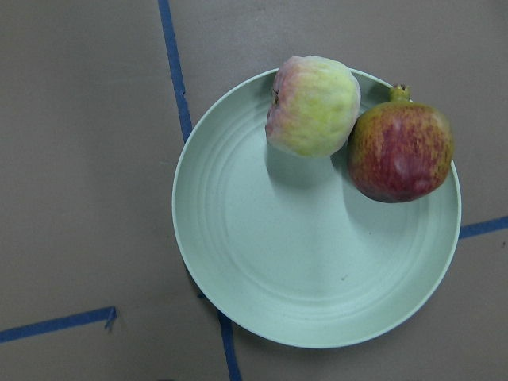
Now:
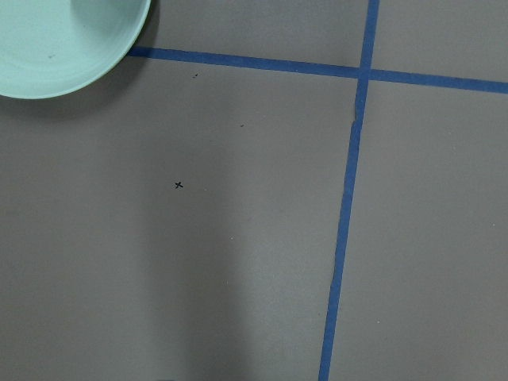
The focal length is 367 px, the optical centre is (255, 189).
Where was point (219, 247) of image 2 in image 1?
out of view
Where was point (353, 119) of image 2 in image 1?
out of view
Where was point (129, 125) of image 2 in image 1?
[452, 325]
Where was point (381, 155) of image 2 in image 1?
out of view
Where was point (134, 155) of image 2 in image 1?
[470, 358]
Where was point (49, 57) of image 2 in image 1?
[342, 279]
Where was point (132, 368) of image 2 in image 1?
out of view
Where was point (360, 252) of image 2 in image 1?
out of view
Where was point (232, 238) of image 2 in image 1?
out of view
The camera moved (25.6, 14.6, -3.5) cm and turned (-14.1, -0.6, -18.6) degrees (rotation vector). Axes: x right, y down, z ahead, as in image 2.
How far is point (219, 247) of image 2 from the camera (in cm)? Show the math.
In image 1: out of view, so can't triangulate
Estimated depth ≈ 36.9 cm
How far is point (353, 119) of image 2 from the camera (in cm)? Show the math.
In image 1: out of view, so can't triangulate
Estimated depth ≈ 35.2 cm
